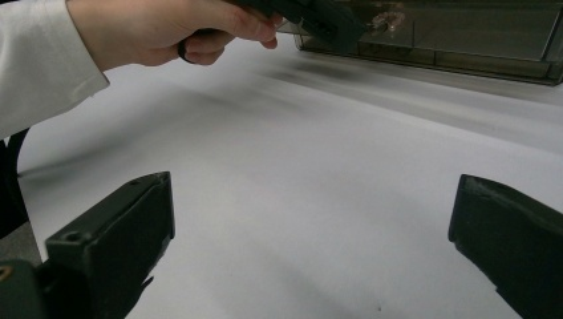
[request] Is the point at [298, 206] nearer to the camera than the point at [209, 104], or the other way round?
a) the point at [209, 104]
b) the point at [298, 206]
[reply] b)
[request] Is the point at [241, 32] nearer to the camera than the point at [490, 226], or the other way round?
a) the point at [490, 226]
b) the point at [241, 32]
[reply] a)
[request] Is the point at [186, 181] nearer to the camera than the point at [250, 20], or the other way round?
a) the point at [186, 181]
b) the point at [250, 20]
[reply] b)
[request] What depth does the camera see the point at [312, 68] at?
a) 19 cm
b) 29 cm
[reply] b)
